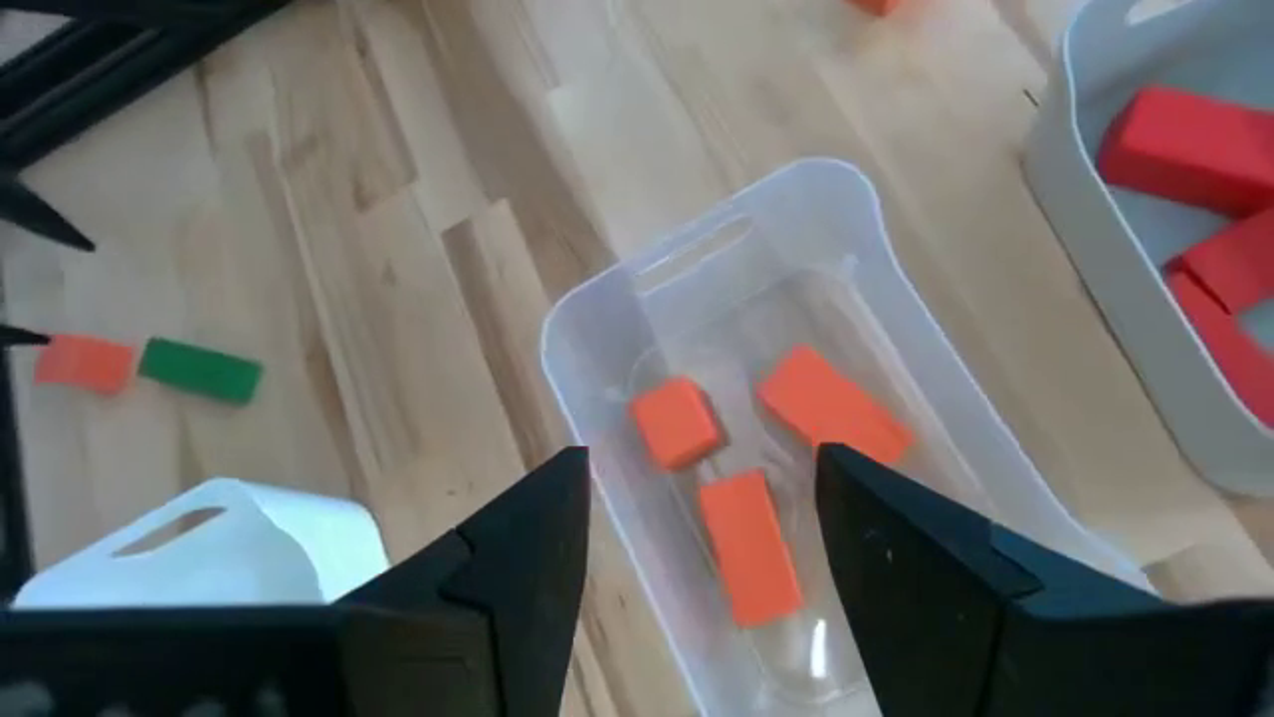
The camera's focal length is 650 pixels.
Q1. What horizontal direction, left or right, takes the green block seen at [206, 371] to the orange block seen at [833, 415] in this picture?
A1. Right.

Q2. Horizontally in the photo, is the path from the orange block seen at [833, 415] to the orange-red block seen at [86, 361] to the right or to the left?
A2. Left.

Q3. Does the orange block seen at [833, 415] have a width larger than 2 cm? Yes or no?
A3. Yes.

